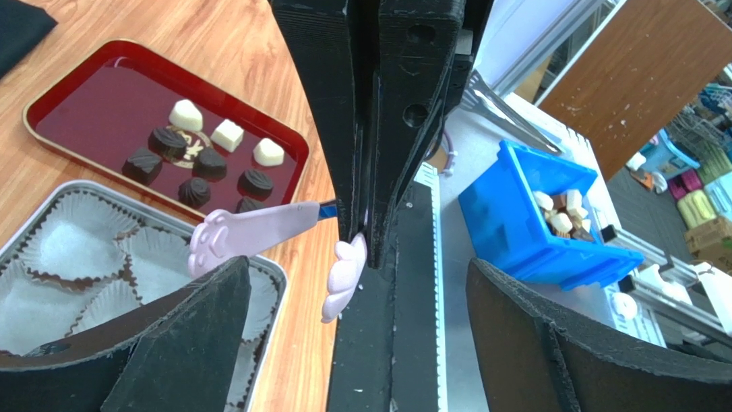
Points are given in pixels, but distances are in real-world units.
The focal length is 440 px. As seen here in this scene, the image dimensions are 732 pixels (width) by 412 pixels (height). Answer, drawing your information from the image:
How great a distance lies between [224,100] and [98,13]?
0.554 ft

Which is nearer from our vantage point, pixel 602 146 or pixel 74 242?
pixel 74 242

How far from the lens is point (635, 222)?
10.188 feet

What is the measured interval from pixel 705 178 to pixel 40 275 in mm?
4612

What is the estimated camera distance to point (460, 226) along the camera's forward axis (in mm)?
606

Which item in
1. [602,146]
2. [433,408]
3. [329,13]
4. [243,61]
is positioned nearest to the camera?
[329,13]

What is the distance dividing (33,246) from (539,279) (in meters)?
0.56

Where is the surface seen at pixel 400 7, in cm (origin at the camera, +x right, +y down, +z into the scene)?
(0.9, -5.2, 11.6)

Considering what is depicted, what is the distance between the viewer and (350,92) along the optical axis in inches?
5.69

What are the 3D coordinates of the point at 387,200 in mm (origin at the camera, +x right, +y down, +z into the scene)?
(8, -2, 172)

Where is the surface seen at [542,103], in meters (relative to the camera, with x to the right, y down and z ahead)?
(0.970, -0.563, 2.428)

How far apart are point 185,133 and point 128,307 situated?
20.6 centimetres

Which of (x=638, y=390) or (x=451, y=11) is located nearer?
(x=638, y=390)

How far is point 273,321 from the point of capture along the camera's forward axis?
1.146 feet

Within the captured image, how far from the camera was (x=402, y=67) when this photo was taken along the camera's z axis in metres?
0.13

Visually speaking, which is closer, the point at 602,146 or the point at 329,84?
the point at 329,84

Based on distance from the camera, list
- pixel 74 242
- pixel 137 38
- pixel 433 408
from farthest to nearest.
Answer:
pixel 137 38
pixel 433 408
pixel 74 242

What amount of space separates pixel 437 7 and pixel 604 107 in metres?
2.75

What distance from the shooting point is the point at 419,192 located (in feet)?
1.96

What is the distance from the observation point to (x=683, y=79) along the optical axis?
7.666ft

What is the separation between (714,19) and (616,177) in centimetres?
148.9

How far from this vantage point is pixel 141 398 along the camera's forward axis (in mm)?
74

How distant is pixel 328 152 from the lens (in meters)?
0.16
